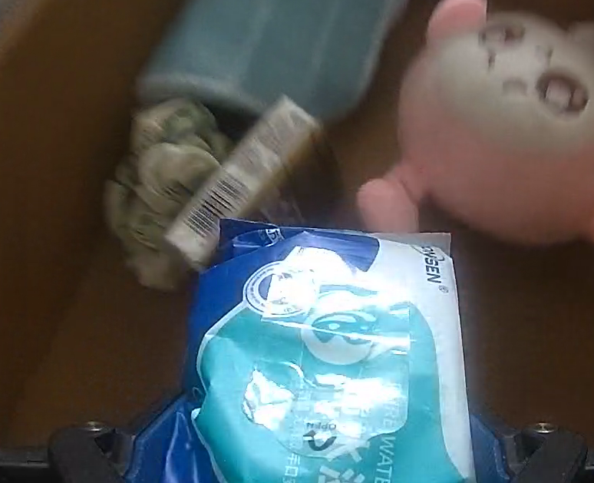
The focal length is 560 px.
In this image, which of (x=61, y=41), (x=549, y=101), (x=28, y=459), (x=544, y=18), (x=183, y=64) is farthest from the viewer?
(x=544, y=18)

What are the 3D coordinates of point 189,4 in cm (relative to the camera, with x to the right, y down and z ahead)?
(-5.2, -11.4, 25.9)

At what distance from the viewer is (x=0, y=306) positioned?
228 millimetres

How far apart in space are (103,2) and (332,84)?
106mm

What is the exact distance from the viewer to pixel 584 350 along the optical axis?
21.0 centimetres

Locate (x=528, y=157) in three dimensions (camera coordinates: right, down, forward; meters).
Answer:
(0.079, -0.029, 0.185)

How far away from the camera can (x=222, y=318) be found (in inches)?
4.74

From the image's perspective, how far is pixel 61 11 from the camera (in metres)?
0.207

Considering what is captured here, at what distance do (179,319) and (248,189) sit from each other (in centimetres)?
7.8

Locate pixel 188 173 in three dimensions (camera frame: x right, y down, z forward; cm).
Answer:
(-4.3, -2.7, 22.7)

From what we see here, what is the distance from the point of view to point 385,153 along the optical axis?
0.266m

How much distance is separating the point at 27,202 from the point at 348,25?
0.161 meters

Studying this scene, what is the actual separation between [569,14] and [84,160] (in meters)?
0.258

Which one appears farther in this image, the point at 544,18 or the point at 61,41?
the point at 544,18

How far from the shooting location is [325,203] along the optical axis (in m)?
0.237

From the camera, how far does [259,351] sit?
4.43 inches

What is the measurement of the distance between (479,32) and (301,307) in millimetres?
142

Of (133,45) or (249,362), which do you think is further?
(133,45)

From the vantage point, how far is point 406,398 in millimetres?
102

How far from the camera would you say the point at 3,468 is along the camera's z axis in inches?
3.00

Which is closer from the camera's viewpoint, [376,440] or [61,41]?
[376,440]

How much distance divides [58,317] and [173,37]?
143 mm

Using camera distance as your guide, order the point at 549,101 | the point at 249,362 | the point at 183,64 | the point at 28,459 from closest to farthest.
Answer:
the point at 28,459 < the point at 249,362 < the point at 549,101 < the point at 183,64
